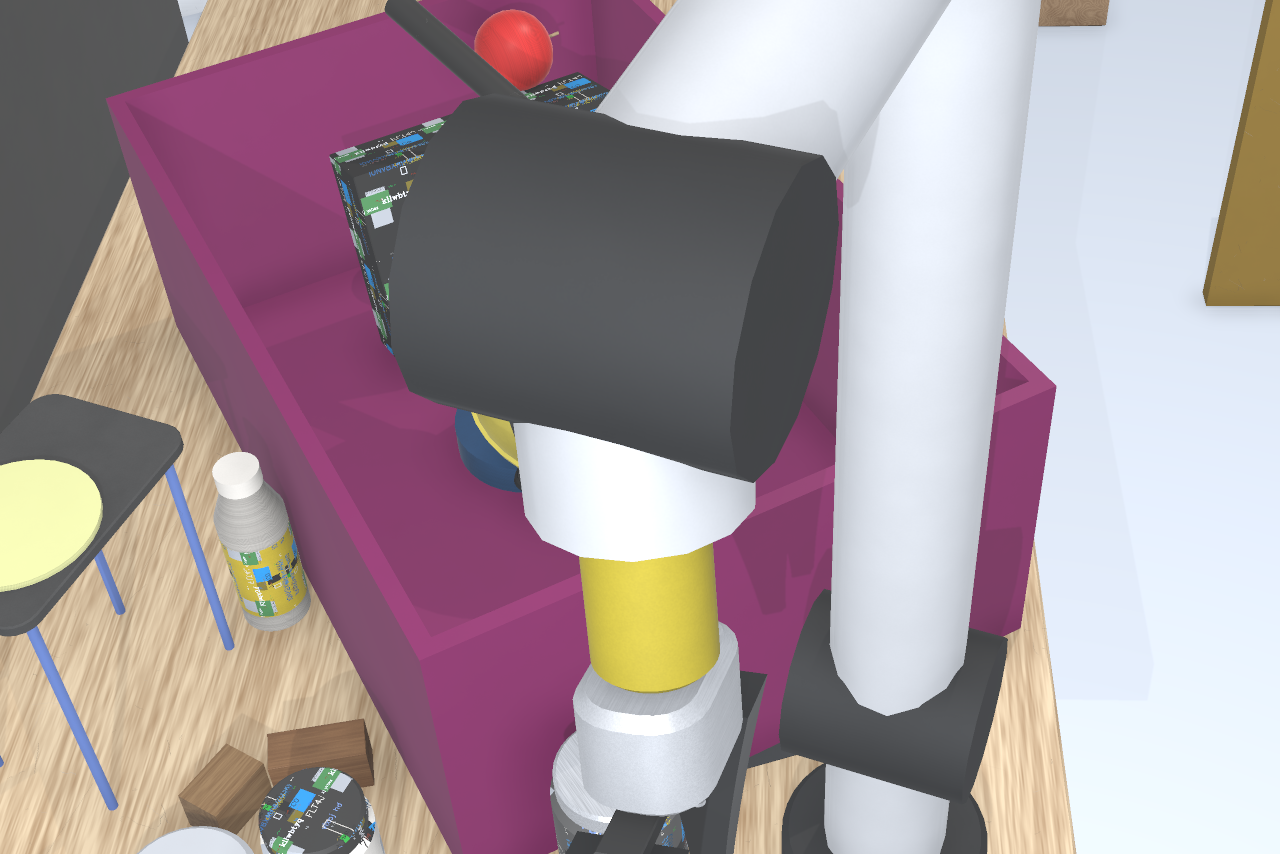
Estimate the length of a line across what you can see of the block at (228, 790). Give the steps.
Actual size ~ 5.3 cm
Opposite edges: (197, 825), (257, 760)
Size in pixels = sqrt((257 - 197)**2 + (825 - 760)**2) = 88 px
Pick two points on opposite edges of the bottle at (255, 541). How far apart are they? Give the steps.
Actual size ~ 4.5 cm
Opposite edges: (223, 551), (291, 531)
Size in pixels = sqrt((291 - 223)**2 + (551 - 531)**2) = 71 px
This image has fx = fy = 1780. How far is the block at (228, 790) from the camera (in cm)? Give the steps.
Distance from the camera = focal length * actual size / size in pixels = 1780 * 5.3 / 88 = 107.2 cm
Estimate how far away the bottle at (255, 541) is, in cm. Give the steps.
Distance from the camera = focal length * actual size / size in pixels = 1780 * 4.5 / 71 = 112.8 cm
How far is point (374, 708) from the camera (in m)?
1.163
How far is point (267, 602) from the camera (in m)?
1.194
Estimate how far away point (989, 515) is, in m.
1.079
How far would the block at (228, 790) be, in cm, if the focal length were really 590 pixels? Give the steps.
Distance from the camera = focal length * actual size / size in pixels = 590 * 5.3 / 88 = 35.5 cm
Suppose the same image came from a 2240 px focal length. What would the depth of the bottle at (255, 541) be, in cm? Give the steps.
Distance from the camera = focal length * actual size / size in pixels = 2240 * 4.5 / 71 = 142.0 cm
